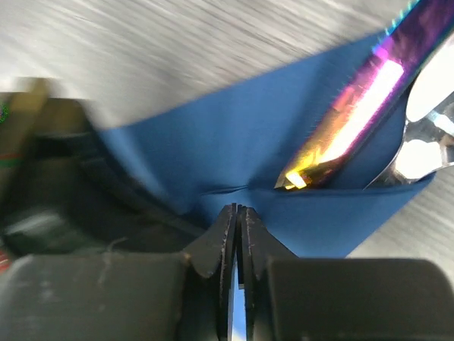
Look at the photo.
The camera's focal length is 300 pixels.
**Question:** Hit the iridescent purple-gold handle sideways toward the farthest side edge of the frame. Which way is that, right or left?
(A) right
(B) left
**Answer:** B

**Question:** From the camera's view, which way would the iridescent purple-gold handle have to be slid to move it away from the gripper, left or right?
(A) left
(B) right
**Answer:** B

